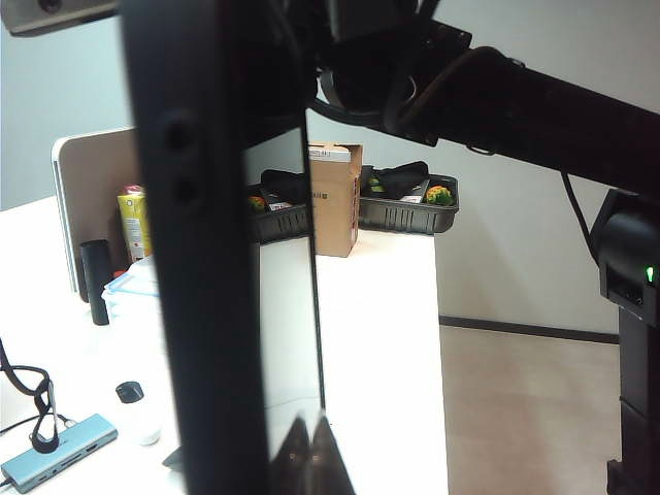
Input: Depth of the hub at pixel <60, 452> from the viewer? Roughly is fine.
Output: 58 cm
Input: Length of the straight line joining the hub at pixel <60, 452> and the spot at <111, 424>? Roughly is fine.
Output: 7 cm
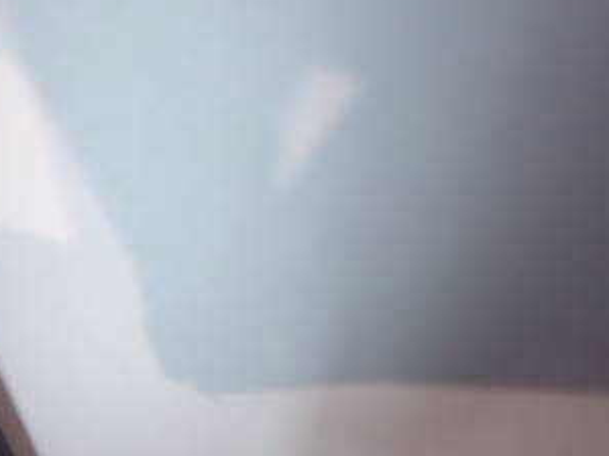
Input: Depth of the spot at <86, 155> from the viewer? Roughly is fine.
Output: 8 cm
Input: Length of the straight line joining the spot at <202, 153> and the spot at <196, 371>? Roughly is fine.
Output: 4 cm
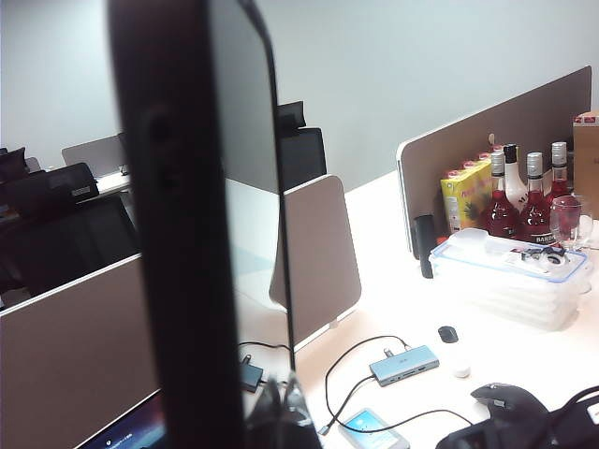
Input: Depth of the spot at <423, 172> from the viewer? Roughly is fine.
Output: 109 cm
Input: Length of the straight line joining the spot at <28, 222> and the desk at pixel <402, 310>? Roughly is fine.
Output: 172 cm
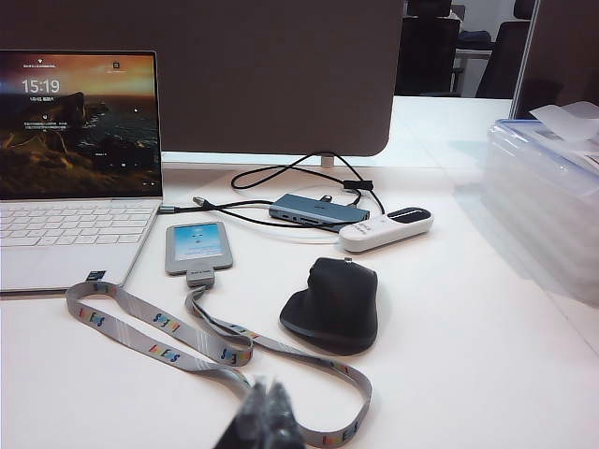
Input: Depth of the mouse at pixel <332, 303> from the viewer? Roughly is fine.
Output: 34 cm
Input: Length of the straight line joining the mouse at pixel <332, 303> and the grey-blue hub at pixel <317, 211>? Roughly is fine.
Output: 21 cm
